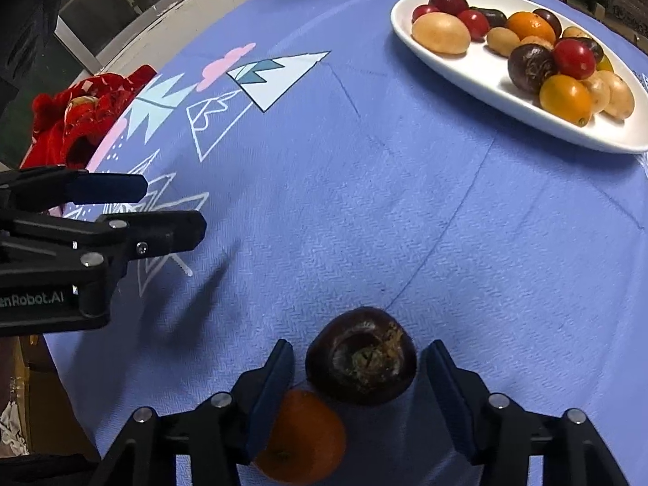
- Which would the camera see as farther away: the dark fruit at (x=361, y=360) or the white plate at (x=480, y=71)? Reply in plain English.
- Checking the dark fruit at (x=361, y=360) against the white plate at (x=480, y=71), the farther from the camera turns out to be the white plate.
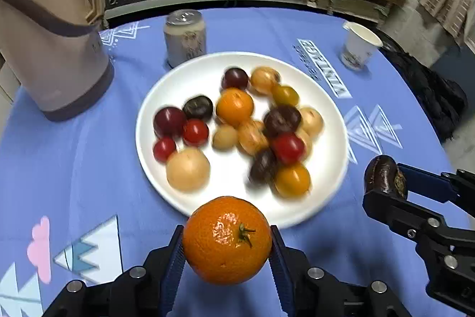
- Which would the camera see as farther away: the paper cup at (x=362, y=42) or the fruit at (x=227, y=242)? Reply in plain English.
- Checking the paper cup at (x=362, y=42) against the fruit at (x=227, y=242), the farther from the camera turns out to be the paper cup.
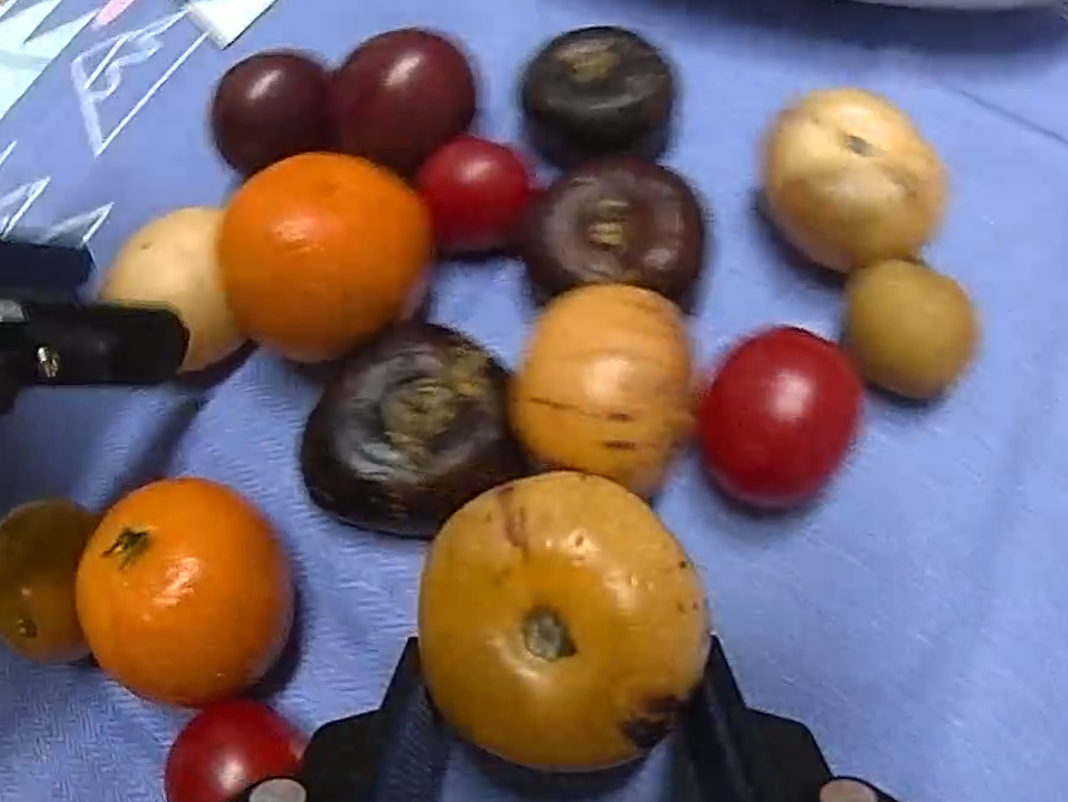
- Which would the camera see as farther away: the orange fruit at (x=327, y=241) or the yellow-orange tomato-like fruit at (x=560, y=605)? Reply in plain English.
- Checking the orange fruit at (x=327, y=241) against the yellow-orange tomato-like fruit at (x=560, y=605), the farther from the camera turns out to be the orange fruit.
